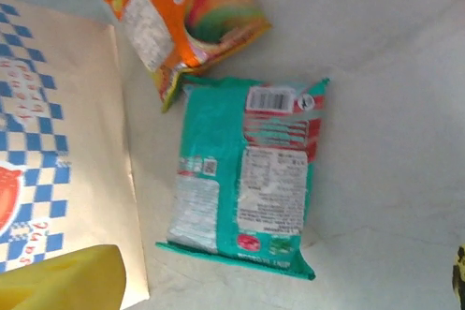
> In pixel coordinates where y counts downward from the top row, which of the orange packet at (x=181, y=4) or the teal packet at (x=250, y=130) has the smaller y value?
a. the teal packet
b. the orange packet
b. the orange packet
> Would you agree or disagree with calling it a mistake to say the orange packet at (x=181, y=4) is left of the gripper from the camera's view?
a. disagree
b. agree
a. disagree
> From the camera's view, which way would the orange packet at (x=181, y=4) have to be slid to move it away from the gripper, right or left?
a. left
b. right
a. left
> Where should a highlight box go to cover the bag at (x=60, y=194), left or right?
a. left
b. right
a. left
